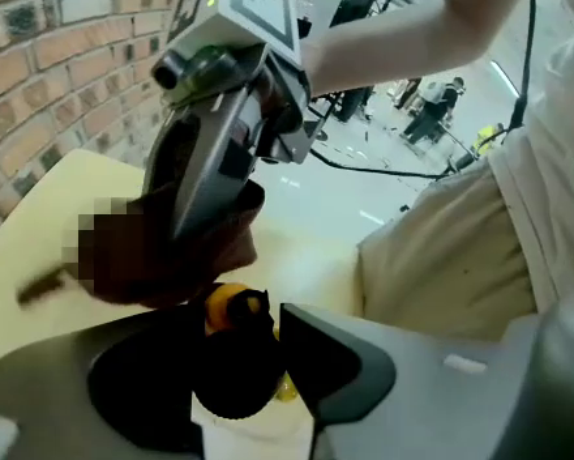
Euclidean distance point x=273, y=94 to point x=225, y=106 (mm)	34
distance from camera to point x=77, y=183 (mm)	204
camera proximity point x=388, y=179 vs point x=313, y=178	point x=313, y=178
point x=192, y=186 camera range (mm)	87
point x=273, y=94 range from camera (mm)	104
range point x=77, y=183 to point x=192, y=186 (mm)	321
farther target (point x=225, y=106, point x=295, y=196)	point x=295, y=196
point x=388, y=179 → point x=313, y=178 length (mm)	1127
